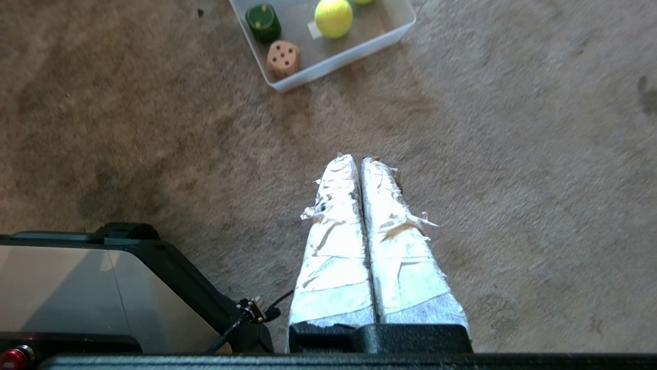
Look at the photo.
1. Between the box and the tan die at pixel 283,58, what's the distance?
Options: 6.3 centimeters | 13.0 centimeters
13.0 centimeters
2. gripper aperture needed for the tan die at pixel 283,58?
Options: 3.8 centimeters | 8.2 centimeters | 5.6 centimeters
5.6 centimeters
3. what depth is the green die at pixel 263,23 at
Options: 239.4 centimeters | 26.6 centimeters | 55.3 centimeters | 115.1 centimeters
55.3 centimeters
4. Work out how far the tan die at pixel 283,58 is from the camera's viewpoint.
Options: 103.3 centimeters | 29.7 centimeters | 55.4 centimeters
55.4 centimeters
